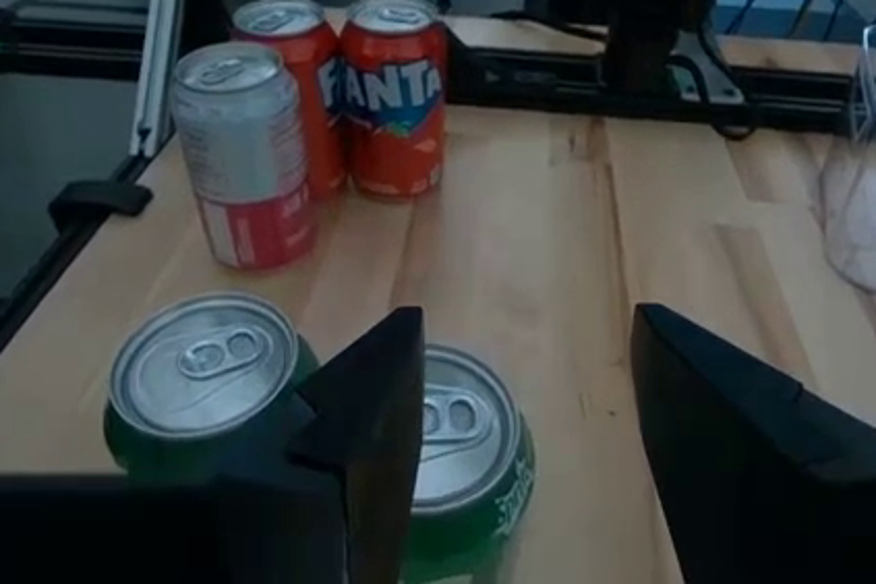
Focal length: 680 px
(1) how much do we translate the arm in the plane at right angles to the fingers to target the red soda can at pixel (284,23)
Use millimeters.
Solution: left: 108, then up: 23
(2) How far should I advance the hand so its fingertips are level with the green can at pixel (216,359), in millimeters? Just the number.
Solution: 77
(3) what sideways move puts the gripper in line with the green can at pixel (216,359), in millimeters?
Solution: left: 80
